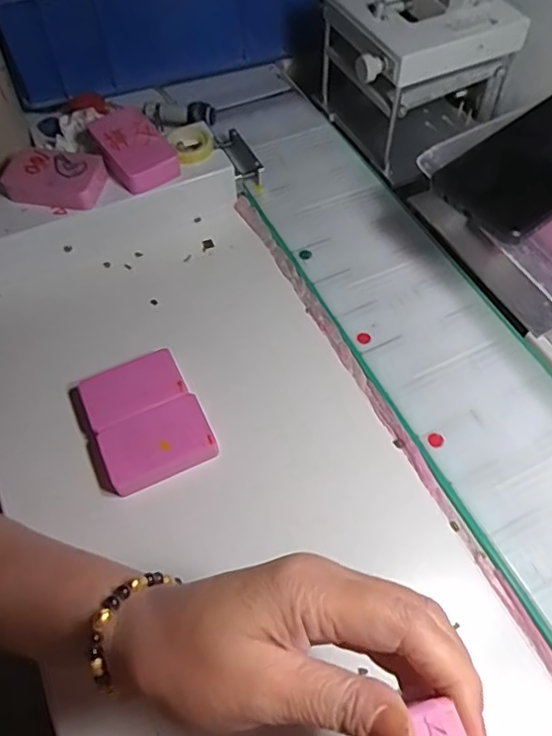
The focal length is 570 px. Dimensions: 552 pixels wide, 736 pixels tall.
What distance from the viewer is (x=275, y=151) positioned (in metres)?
0.57

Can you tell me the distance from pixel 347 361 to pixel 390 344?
0.115 ft

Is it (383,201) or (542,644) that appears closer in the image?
(542,644)

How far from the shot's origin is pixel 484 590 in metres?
0.34

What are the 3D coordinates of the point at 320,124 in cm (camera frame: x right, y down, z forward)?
(4.6, -24.7, 58.2)

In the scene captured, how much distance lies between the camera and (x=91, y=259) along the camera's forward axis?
0.49m

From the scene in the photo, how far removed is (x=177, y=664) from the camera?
0.20 meters

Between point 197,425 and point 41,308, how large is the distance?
0.665 feet

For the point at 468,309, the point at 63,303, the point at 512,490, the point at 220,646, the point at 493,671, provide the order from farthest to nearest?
the point at 63,303 > the point at 468,309 > the point at 512,490 > the point at 493,671 > the point at 220,646

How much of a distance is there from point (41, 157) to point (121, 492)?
0.29 meters

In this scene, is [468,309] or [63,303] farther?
[63,303]

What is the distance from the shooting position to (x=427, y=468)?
0.38m

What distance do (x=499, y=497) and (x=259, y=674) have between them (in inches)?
8.90

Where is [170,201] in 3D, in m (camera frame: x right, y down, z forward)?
(-0.090, -0.142, 0.492)

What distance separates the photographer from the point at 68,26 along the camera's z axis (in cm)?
57.9

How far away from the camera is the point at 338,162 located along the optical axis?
54.5 centimetres

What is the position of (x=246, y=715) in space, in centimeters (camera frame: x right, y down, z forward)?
(-1.0, 11.8, 19.4)

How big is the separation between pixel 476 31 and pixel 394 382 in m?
0.31

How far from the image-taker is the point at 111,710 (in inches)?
12.21

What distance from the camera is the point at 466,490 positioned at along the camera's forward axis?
367mm

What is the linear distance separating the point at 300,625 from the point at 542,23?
1.706 ft

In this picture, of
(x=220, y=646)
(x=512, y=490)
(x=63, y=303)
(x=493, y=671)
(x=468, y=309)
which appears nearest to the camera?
(x=220, y=646)

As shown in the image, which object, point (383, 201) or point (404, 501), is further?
point (383, 201)
